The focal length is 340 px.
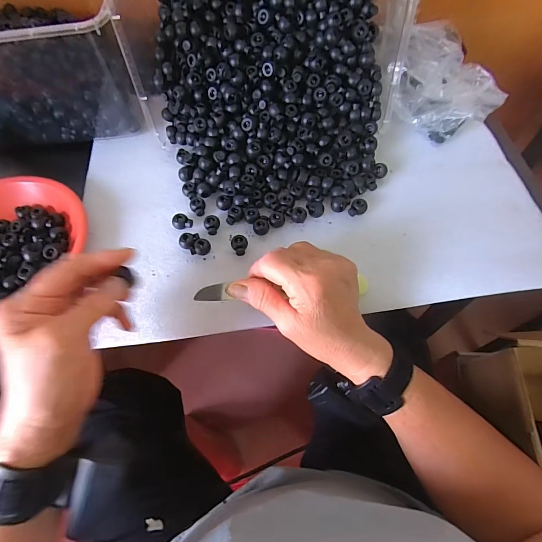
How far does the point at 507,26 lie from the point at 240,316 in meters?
0.785

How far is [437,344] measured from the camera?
1.172 m

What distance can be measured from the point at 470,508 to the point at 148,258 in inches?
14.59

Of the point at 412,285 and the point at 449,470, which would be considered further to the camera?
the point at 412,285

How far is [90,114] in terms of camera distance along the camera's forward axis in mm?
442

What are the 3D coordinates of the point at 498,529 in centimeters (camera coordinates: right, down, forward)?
(17.8, 20.2, 26.8)

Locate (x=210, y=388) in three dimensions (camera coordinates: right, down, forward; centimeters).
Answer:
(-16.9, 33.0, 96.5)

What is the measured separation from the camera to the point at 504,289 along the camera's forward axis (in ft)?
1.100

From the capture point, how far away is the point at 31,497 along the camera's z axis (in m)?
0.231

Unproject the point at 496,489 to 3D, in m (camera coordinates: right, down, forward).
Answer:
(0.183, 0.177, 0.278)

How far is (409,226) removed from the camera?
0.376 m

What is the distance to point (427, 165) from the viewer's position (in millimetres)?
419

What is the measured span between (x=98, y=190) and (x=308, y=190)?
25.5 cm

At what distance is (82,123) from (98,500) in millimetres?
422

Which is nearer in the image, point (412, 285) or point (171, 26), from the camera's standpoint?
point (412, 285)

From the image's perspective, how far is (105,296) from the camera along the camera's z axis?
26.4 centimetres

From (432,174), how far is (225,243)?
261mm

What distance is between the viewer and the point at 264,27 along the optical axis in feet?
1.312

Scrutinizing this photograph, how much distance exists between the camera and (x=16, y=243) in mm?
367

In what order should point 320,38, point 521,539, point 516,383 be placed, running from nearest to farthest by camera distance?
1. point 521,539
2. point 320,38
3. point 516,383

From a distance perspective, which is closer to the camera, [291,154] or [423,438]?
[423,438]

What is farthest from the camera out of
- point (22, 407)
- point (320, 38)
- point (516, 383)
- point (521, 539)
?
point (516, 383)

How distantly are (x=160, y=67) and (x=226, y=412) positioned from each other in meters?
0.846
